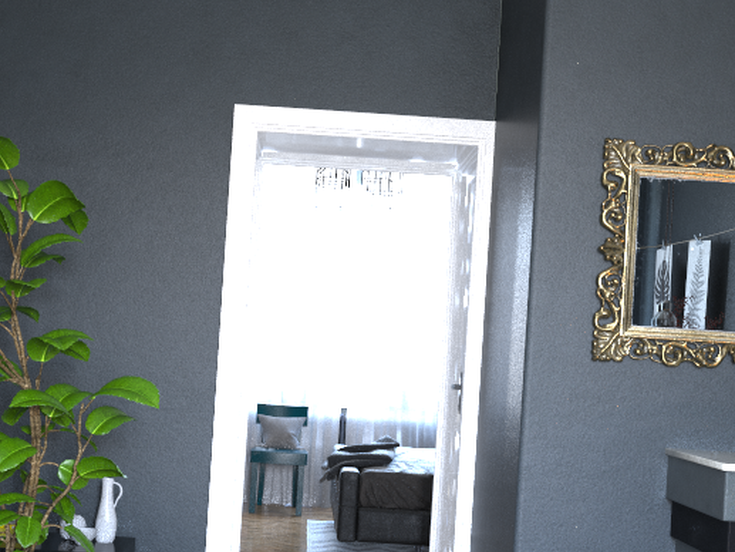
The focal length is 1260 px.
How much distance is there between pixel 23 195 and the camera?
452 cm

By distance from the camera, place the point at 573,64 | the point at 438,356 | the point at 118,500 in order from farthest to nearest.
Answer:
1. the point at 438,356
2. the point at 118,500
3. the point at 573,64

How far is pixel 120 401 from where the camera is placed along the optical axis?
5.42 meters

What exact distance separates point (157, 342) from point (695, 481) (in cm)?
244

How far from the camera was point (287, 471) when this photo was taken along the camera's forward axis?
9930 millimetres

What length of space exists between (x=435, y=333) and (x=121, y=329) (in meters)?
4.84

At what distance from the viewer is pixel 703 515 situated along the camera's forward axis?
4025 millimetres

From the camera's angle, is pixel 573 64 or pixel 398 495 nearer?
pixel 573 64

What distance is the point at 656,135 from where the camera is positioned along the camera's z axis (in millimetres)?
4444

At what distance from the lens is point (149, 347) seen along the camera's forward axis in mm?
5441

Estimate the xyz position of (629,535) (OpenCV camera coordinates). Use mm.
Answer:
(905, 898, 4356)

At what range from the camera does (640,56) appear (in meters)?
4.46

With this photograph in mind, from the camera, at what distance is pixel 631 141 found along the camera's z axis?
441 cm

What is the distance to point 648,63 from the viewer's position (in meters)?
4.46

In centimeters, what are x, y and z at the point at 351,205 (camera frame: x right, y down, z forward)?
(-13, -56, 1012)

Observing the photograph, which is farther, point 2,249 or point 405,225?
point 405,225

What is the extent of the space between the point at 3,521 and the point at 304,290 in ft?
19.5

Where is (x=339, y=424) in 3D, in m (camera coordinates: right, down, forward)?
(-0.23, 1.19, 10.01)

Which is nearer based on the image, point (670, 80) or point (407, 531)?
point (670, 80)

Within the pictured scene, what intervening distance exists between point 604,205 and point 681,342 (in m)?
0.54

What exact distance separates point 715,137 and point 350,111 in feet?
5.60

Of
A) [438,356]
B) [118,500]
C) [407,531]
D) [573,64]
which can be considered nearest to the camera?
[573,64]

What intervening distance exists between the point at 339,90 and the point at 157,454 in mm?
1773
